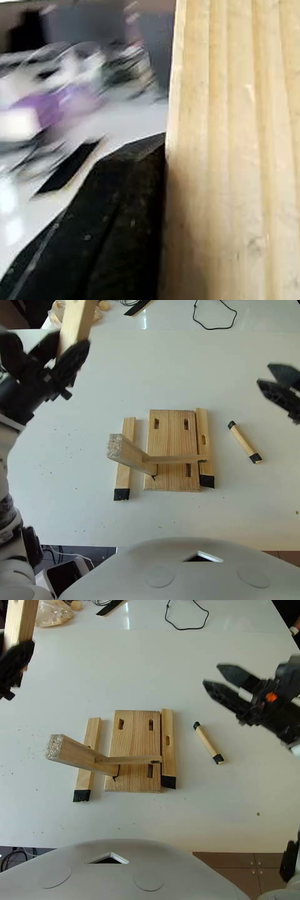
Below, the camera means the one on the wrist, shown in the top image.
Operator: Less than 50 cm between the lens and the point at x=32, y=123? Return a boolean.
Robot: false
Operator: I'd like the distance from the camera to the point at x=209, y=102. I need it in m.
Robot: 0.084 m
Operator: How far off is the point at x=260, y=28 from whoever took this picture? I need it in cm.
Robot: 8.4 cm
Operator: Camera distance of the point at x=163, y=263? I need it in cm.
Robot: 7.6 cm
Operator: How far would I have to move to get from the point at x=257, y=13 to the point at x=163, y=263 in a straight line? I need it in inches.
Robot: 2.3 in
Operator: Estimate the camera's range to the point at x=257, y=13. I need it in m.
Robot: 0.086 m
